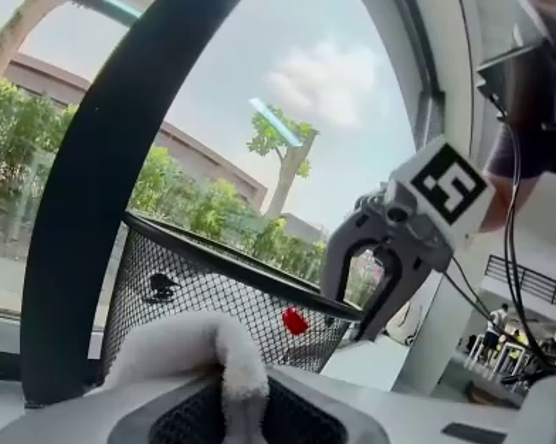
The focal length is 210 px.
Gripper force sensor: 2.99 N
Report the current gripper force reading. 2.99 N
The white cloth at pixel (206, 338) or point (202, 400): which one is nearer the camera? Point (202, 400) is the nearer one.
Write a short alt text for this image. A white cloth and a black mesh basket beside a large window, with a robotic gripper nearby.
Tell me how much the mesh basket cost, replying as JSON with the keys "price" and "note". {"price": null, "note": "The basket's price can't be told from the photo."}
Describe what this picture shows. A tilted wrist-camera view shows a black mesh basket by a window, with a white cloth in front of it, a grey gripper bearing a black-and-white marker to the right, and greenery and sky outside.
